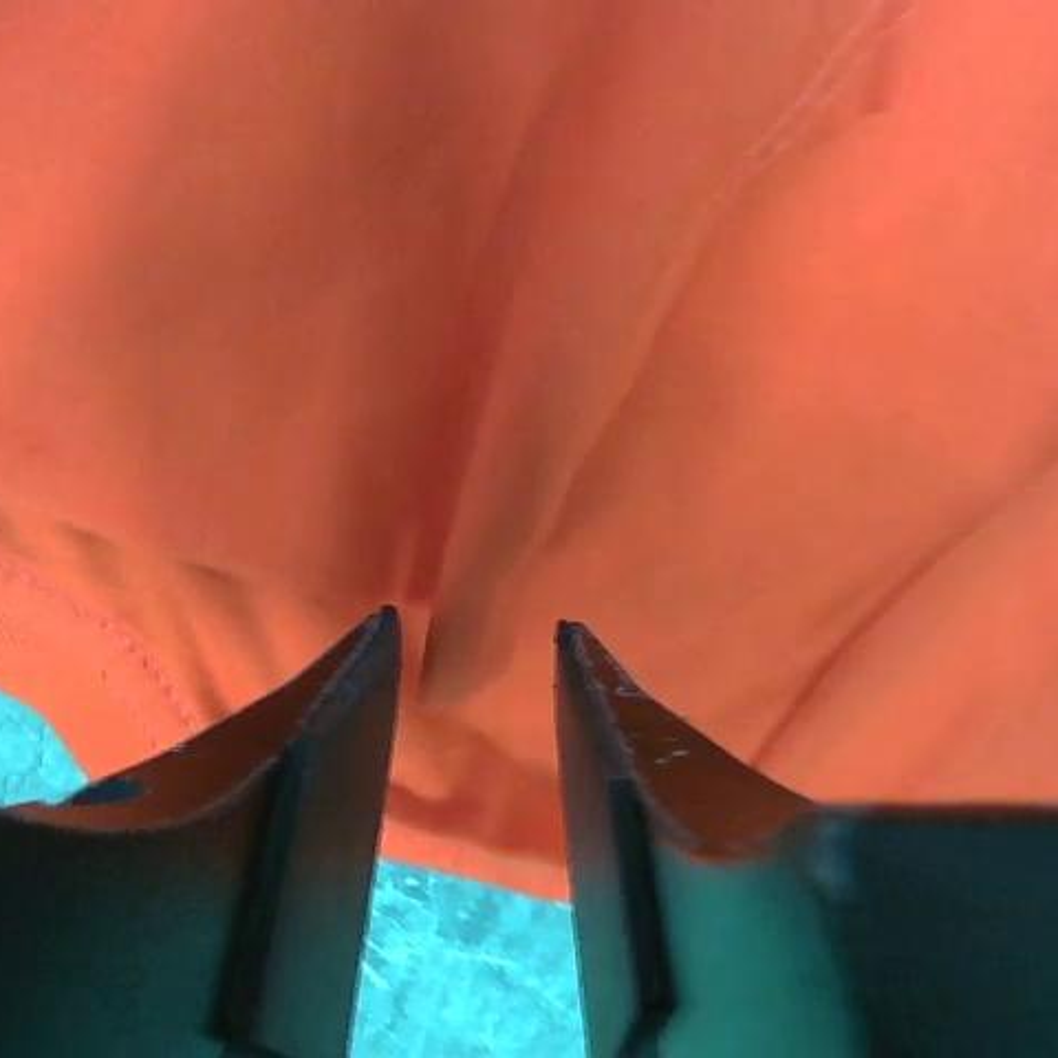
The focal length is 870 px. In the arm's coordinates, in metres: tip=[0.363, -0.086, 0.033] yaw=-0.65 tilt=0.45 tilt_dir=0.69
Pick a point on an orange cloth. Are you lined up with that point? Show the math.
Orange cloth: pixel (761, 340)
Where the gripper would land: (470, 592)
Error right in the picture ≈ 0.053 m
Error up in the picture ≈ 0.046 m
Picture right, in the arm's axes = (cos(yaw), sin(yaw)) = (cos(-0.65), sin(-0.65)) = (0.796, -0.605)
Picture up, in the arm's axes = (-sin(yaw), cos(yaw)) = (0.605, 0.796)
Move = error right × picture right + error up × picture up = 0.053 × (0.796, -0.605) + 0.046 × (0.605, 0.796) = (0.070, 0.005) m
Goal = tip + move = (0.363, -0.086) + (0.070, 0.005) = (0.433, -0.081) m
Distance to move = √(0.070² + 0.005²) = 0.070 m
Lined up (within 0.02 m)? 0.070 ≥ 0.02, so no
